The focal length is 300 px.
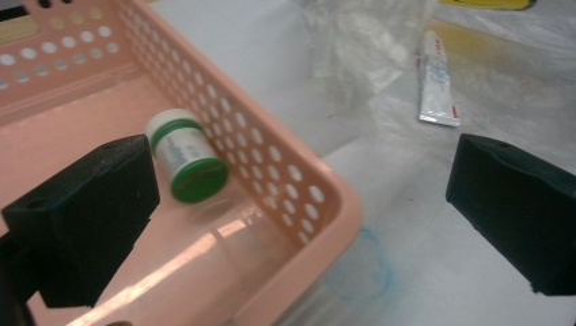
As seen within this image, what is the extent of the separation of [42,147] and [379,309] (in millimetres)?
268

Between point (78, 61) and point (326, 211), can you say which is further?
point (78, 61)

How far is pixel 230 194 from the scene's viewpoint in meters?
0.21

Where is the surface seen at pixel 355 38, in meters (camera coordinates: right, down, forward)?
(0.074, -0.139, 0.328)

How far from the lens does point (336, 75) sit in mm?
293

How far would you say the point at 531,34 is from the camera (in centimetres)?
35.2

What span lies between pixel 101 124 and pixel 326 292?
221mm

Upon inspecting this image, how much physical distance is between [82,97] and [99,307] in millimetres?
188

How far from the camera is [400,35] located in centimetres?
33.5

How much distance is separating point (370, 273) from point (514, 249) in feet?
0.41

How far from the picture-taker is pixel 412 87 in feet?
0.94

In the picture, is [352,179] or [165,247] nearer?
[165,247]

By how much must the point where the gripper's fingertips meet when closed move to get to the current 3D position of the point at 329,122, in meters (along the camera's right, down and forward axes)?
(0.031, -0.030, 0.149)

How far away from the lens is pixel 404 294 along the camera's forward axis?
17.4 centimetres

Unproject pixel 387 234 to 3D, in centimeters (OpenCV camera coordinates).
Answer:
(6.6, 4.7, 19.7)

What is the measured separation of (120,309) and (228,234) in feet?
0.23

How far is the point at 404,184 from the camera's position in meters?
0.22

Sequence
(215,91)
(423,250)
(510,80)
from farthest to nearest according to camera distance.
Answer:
(510,80) → (423,250) → (215,91)

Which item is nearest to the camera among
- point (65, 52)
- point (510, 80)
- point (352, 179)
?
point (352, 179)

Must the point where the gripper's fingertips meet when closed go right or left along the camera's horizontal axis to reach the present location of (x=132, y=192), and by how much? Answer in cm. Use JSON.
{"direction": "left", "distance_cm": 4.3}

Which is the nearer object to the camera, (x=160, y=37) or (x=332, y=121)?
(x=160, y=37)

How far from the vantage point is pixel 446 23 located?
1.180ft

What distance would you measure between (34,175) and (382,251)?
249mm

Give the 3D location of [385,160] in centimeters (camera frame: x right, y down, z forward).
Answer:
(7.6, -0.2, 23.3)

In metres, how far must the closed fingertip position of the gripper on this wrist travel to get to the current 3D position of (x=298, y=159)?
0.03

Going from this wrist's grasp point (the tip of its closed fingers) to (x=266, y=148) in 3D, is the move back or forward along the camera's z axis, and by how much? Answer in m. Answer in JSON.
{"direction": "forward", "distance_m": 0.044}

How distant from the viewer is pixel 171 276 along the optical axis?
174 mm
